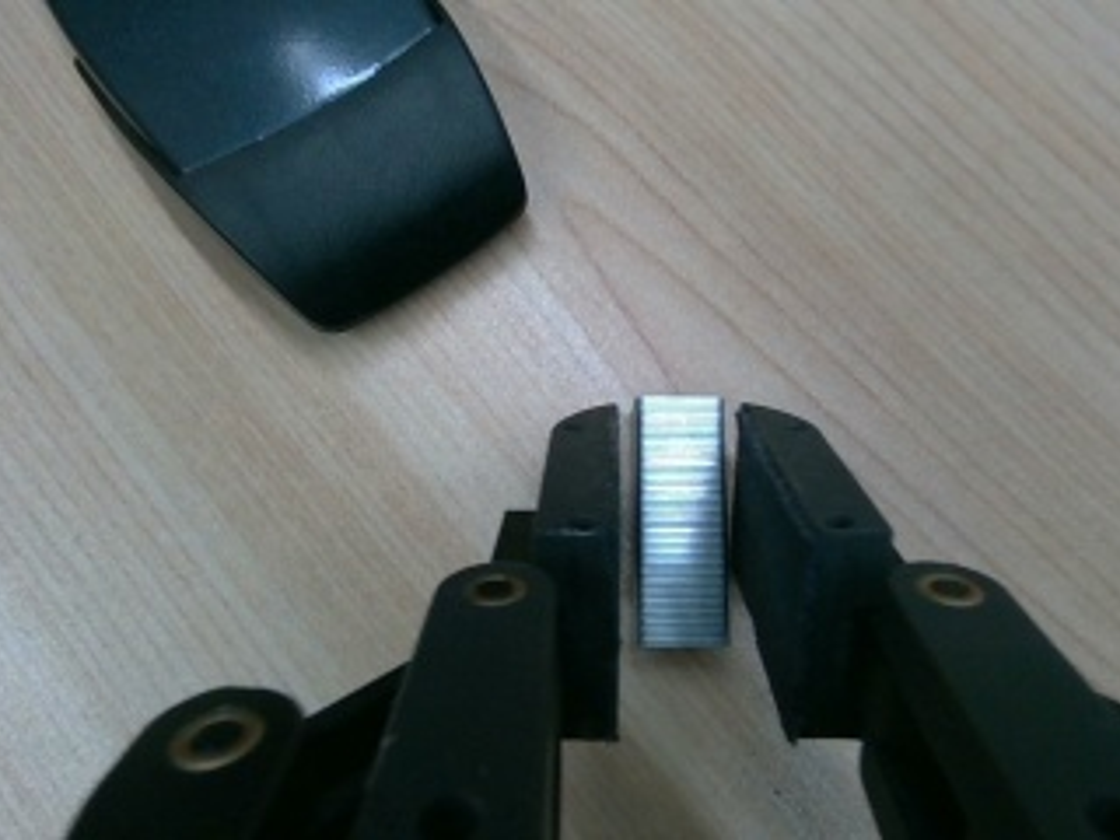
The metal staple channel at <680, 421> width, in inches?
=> roughly 0.4 in
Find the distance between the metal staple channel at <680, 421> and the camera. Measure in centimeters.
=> roughly 9.5 cm
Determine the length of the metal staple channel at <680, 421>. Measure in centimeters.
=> roughly 3.1 cm
